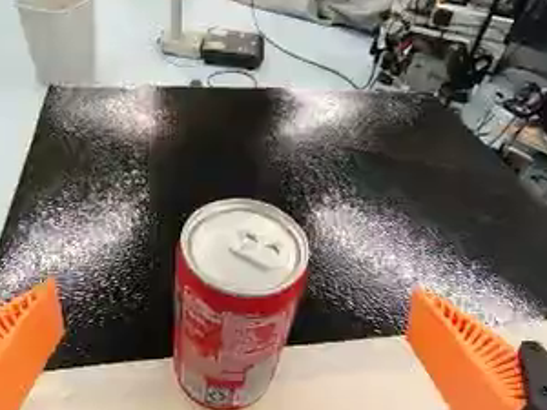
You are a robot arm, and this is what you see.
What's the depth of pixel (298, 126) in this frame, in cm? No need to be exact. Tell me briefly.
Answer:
About 48 cm from the camera.
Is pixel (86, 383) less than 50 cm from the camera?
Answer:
Yes.
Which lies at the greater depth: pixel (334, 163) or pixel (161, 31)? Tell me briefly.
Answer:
I think pixel (161, 31).
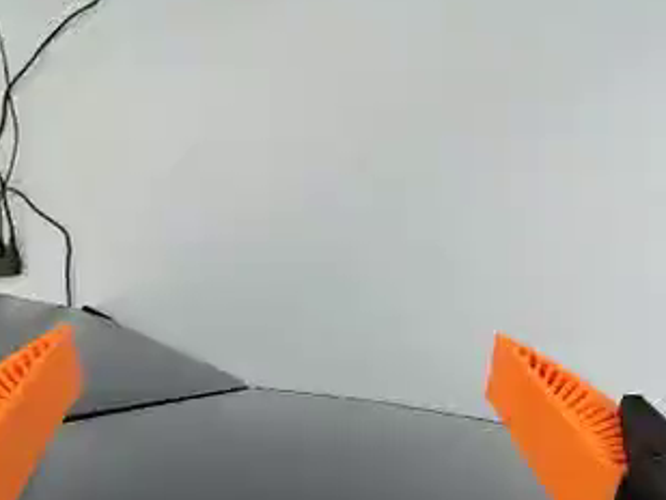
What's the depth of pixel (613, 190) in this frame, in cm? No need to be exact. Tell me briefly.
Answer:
About 96 cm from the camera.
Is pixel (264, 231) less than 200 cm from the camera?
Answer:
Yes.
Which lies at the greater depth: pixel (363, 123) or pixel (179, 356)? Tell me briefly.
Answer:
I think pixel (363, 123).
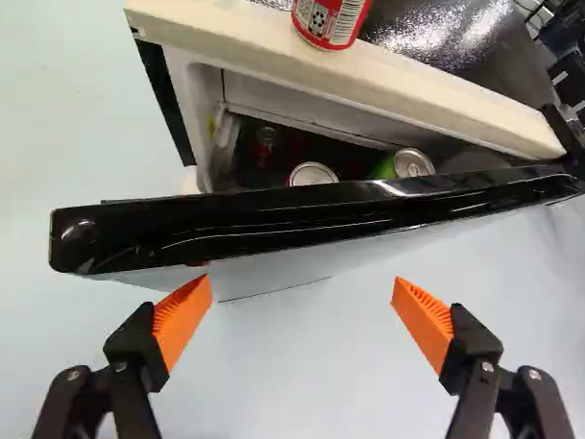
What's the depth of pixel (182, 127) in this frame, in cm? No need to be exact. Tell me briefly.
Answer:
About 29 cm from the camera.
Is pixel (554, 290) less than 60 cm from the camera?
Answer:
No.
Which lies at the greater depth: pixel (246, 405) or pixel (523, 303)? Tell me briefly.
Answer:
I think pixel (523, 303).
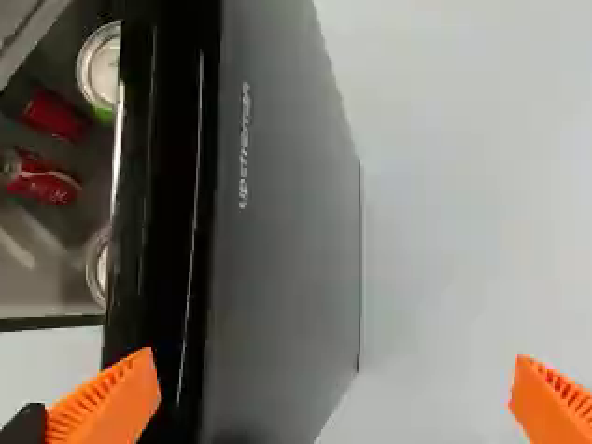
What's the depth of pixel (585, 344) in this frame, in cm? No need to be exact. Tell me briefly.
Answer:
About 81 cm from the camera.
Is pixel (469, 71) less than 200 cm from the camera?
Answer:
Yes.
